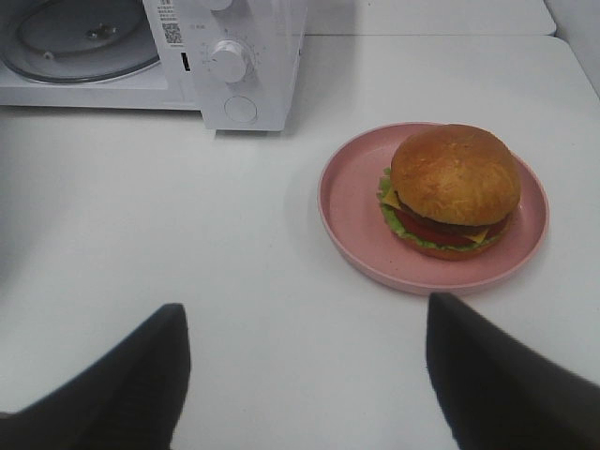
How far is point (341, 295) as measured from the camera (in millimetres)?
405

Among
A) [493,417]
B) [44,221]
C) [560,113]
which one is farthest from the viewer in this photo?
[560,113]

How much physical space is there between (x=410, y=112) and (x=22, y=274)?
0.447 metres

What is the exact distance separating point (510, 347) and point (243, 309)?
0.329m

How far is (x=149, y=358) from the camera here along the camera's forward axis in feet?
0.304

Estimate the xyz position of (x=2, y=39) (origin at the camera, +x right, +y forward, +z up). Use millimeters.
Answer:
(-401, 636, 227)

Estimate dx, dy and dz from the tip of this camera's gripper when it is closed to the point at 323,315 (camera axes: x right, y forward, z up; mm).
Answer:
(19, 272, -59)

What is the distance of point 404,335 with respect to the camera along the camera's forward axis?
1.240ft

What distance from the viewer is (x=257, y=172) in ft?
1.682

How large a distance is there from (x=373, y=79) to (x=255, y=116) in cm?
19.3

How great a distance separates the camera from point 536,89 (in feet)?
1.941

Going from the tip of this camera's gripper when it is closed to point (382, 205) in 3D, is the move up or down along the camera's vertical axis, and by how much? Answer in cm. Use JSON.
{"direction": "up", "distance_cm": 3.4}

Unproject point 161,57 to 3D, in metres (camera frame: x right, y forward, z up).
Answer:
(-0.140, 0.476, 0.152)

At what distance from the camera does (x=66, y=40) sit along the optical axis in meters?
0.608

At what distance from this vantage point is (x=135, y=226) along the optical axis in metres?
0.467

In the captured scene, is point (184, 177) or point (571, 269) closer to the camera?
point (571, 269)

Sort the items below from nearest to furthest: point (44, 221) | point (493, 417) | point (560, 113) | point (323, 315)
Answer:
point (493, 417) < point (323, 315) < point (44, 221) < point (560, 113)

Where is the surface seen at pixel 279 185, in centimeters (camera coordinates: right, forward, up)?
(-2.2, 49.7, 2.5)

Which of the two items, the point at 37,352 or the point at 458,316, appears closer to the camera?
the point at 458,316

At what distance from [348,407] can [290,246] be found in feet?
0.506

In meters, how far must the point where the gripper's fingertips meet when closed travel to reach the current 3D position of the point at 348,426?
0.249

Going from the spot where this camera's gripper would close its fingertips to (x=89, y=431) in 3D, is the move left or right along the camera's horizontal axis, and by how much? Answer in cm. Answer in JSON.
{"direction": "left", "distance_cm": 3.0}

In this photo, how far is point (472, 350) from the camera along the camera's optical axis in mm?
92

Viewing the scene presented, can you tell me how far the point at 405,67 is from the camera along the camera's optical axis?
635 mm

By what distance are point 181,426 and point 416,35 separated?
599 millimetres

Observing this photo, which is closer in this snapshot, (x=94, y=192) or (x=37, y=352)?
(x=37, y=352)

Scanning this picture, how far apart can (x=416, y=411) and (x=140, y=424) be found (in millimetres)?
295
